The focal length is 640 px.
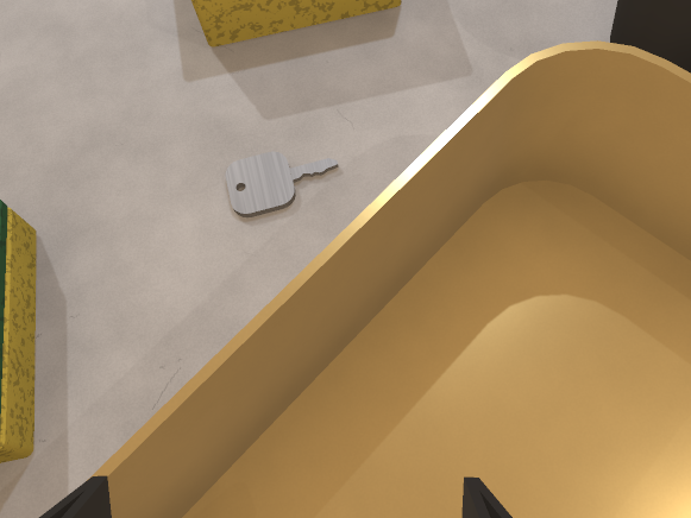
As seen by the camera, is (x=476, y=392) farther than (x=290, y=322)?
Yes

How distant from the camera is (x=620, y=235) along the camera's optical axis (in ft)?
0.779

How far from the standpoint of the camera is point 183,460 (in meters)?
0.176

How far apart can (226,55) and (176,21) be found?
1.35 inches

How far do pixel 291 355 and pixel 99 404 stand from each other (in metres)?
0.087

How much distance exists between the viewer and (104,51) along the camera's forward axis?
302mm

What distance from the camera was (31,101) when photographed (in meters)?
0.293

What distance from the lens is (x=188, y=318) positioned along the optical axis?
0.793 feet

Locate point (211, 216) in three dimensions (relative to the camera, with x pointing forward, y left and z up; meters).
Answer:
(0.260, 0.055, 0.017)

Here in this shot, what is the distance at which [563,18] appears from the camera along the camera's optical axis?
11.31 inches

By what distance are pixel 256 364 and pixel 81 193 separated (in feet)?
0.469

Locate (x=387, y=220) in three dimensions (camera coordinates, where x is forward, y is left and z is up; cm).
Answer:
(17.8, -1.2, 1.1)

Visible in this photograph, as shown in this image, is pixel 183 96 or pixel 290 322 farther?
pixel 183 96

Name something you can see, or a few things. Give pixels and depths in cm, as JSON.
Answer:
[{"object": "key", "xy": [268, 182], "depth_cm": 26.0}, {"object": "bin", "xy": [481, 345], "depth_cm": 22.5}]

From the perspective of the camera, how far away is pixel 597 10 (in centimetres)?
28.8

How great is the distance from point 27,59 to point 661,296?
0.296 metres

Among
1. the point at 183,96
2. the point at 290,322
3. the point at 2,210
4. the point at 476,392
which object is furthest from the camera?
the point at 183,96

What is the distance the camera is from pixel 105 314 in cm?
24.5
